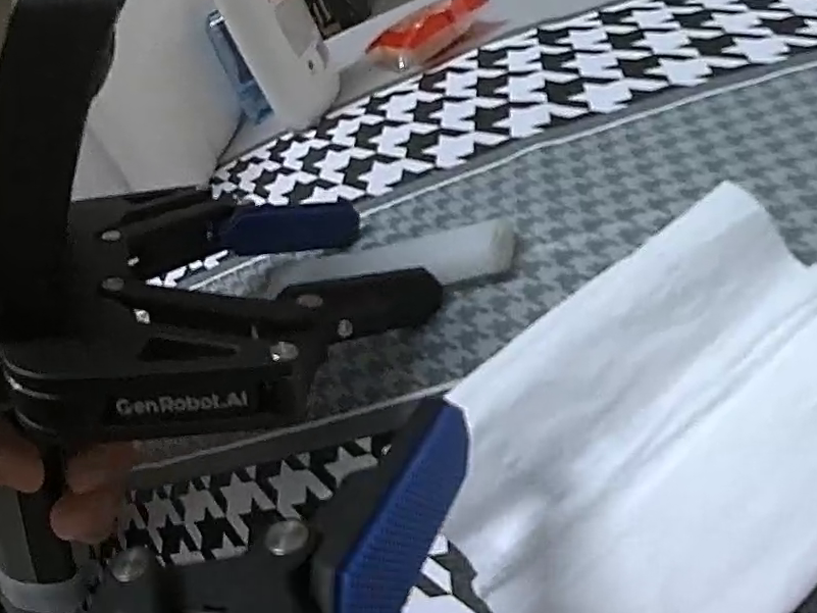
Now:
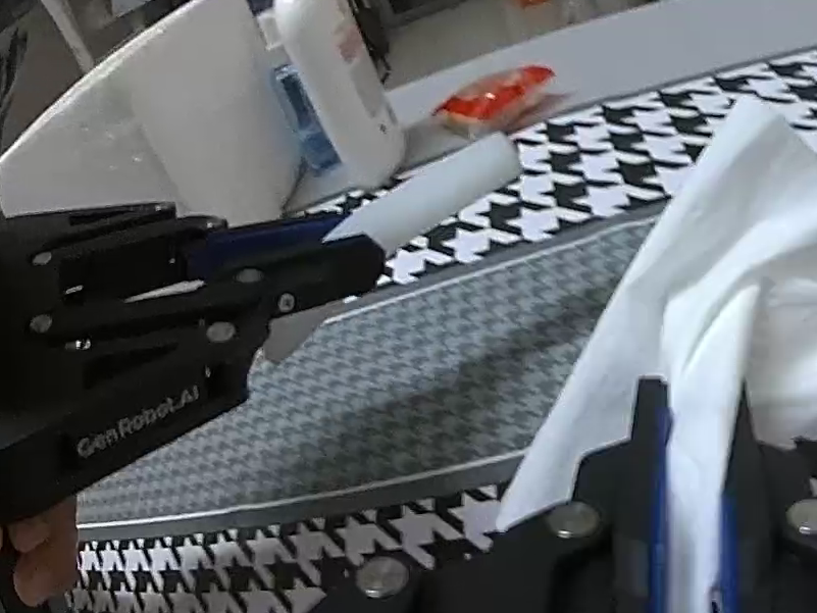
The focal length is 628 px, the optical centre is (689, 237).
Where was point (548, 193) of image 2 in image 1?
[469, 118]
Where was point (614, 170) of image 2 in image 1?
[539, 90]
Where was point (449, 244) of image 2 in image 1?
[363, 177]
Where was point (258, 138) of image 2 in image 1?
[191, 87]
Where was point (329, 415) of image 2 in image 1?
hidden
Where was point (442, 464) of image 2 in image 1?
[322, 414]
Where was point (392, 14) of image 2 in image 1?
out of view
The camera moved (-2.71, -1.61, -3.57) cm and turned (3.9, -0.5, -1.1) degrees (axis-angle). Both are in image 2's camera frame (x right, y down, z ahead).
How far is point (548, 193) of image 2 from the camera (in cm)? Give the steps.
Same point in image 1: (469, 118)
Lens distortion: too large to triangulate
Depth by eye ~ 31.7 cm
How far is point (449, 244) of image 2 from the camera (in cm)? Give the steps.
Same point in image 1: (363, 177)
Lens distortion: too large to triangulate
Depth by eye ~ 30.1 cm
